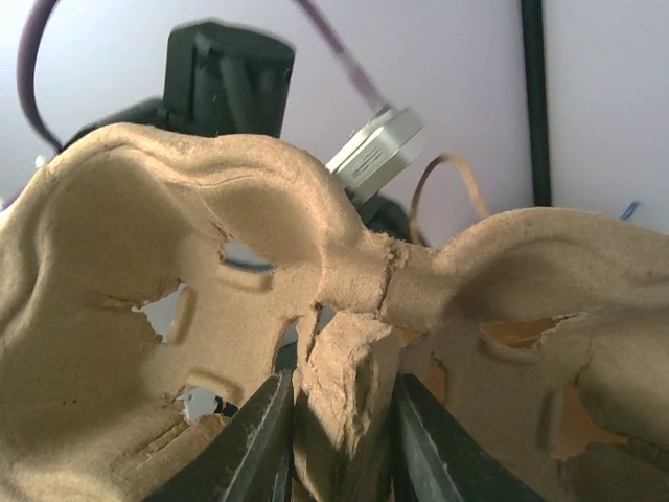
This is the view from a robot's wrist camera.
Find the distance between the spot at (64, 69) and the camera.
59.0 cm
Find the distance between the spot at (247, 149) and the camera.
9.3 cm
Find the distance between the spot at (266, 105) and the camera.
23.8 cm
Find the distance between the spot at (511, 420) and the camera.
11.1 cm
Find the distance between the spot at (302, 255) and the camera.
11.2 cm
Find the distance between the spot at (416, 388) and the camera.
8.3 cm
